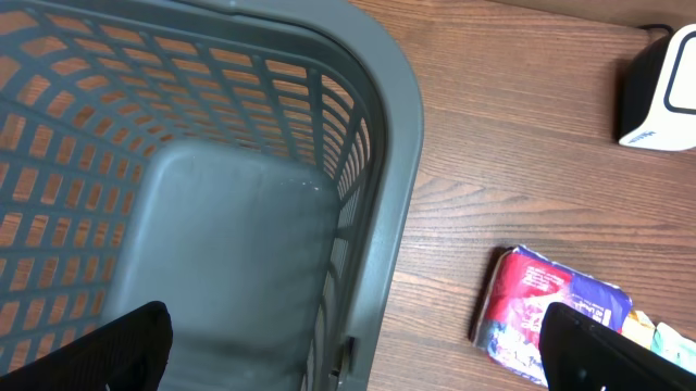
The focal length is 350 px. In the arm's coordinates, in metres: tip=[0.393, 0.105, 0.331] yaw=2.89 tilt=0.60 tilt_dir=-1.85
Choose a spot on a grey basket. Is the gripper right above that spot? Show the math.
Grey basket: pixel (211, 120)
Going straight down, the gripper lands at: (345, 294)
Error right in the image ≈ -0.130 m
Error up in the image ≈ 0.142 m
Image right, in the arm's axes = (cos(yaw), sin(yaw)) = (cos(2.89), sin(2.89)) = (-0.969, 0.249)
Image up, in the arm's axes = (-sin(yaw), cos(yaw)) = (-0.249, -0.969)
Move = error right × image right + error up × image up = -0.130 × (-0.969, 0.249) + 0.142 × (-0.249, -0.969) = (0.091, -0.170) m
New position = tip + move = (0.393, 0.105) + (0.091, -0.170) = (0.484, -0.065) m
Distance to move = √(0.091² + (-0.170)²) = 0.193 m
Lined up (within 0.02 m)? 0.193 ≥ 0.02, so no
